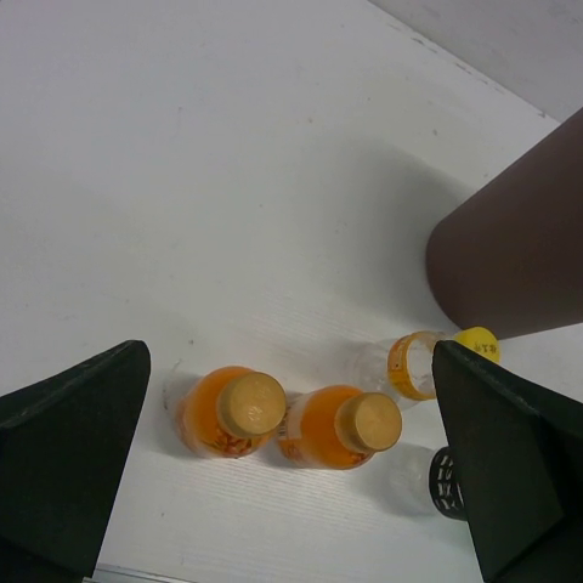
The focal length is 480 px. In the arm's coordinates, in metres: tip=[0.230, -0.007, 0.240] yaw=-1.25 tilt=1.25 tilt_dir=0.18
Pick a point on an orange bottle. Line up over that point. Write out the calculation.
Orange bottle: pixel (335, 425)
Spot straight below the gripper: (186, 411)
Gap right in the image ≈ 0.094 m
Gap up in the image ≈ -0.009 m
Image right, in the arm's axes = (cos(yaw), sin(yaw)) = (cos(-1.25), sin(-1.25)) = (0.315, -0.949)
Image up, in the arm's axes = (-sin(yaw), cos(yaw)) = (0.949, 0.315)
Move = gap right · image right + gap up · image up = 0.094 · (0.315, -0.949) + (-0.009) · (0.949, 0.315) = (0.021, -0.092) m
Goal = tip + move = (0.230, -0.007) + (0.021, -0.092) = (0.251, -0.099) m
Length of the move = √(0.021² + (-0.092)²) = 0.094 m
Lined up already (within 0.02 m)? 0.094 ≥ 0.02, so no
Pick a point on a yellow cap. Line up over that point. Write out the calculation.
Yellow cap: pixel (252, 401)
Spot straight below the gripper: (186, 411)
Gap right in the image ≈ 0.029 m
Gap up in the image ≈ 0.001 m
Image right, in the arm's axes = (cos(yaw), sin(yaw)) = (cos(-1.25), sin(-1.25)) = (0.315, -0.949)
Image up, in the arm's axes = (-sin(yaw), cos(yaw)) = (0.949, 0.315)
Move = gap right · image right + gap up · image up = 0.029 · (0.315, -0.949) + 0.001 · (0.949, 0.315) = (0.010, -0.027) m
Goal = tip + move = (0.230, -0.007) + (0.010, -0.027) = (0.240, -0.034) m
Length of the move = √(0.010² + (-0.027)²) = 0.029 m
Lined up already (within 0.02 m)? 0.029 ≥ 0.02, so no
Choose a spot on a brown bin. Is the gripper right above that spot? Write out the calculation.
Brown bin: pixel (576, 236)
Spot straight below the gripper: (186, 411)
Gap right in the image ≈ 0.258 m
Gap up in the image ≈ 0.125 m
Image right, in the arm's axes = (cos(yaw), sin(yaw)) = (cos(-1.25), sin(-1.25)) = (0.315, -0.949)
Image up, in the arm's axes = (-sin(yaw), cos(yaw)) = (0.949, 0.315)
Move = gap right · image right + gap up · image up = 0.258 · (0.315, -0.949) + 0.125 · (0.949, 0.315) = (0.200, -0.205) m
Goal = tip + move = (0.230, -0.007) + (0.200, -0.205) = (0.430, -0.212) m
Length of the move = √(0.200² + (-0.205)²) = 0.286 m
Lined up (within 0.02 m)? 0.286 ≥ 0.02, so no
